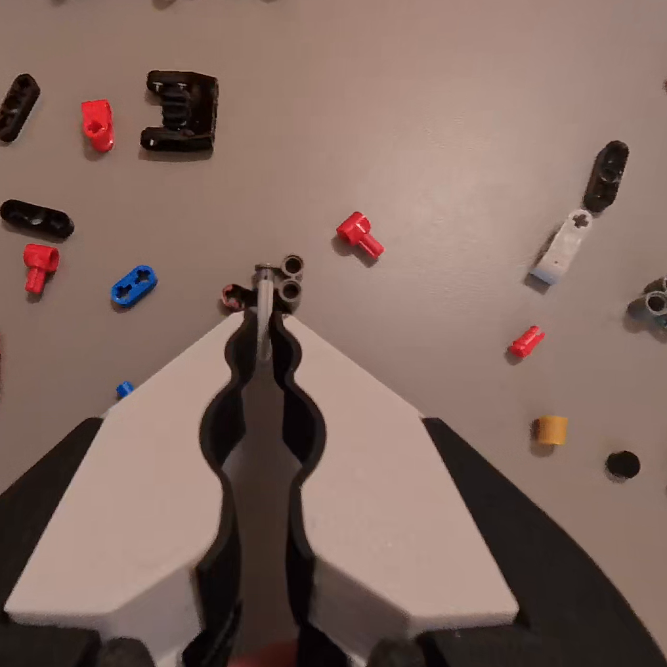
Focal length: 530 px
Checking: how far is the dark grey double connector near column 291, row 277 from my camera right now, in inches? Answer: 6.4 inches.
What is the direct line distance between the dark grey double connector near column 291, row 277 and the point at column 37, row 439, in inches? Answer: 3.7 inches.
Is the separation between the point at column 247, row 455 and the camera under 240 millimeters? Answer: Yes.
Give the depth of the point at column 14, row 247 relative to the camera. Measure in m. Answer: 0.162 meters.
